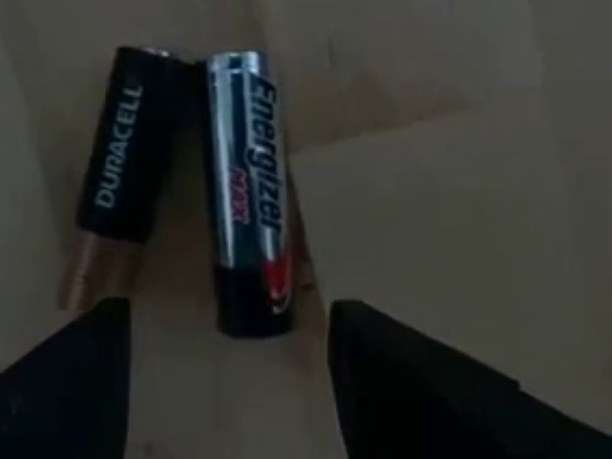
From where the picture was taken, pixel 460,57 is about 12.3 cm away.
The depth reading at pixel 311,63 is 12.2 cm.
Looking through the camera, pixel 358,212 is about 12.8 cm away.
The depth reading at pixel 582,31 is 12.4 cm.
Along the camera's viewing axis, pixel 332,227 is 12.8 cm out.
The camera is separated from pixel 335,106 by 12.4 cm.
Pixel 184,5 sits 11.9 cm from the camera.
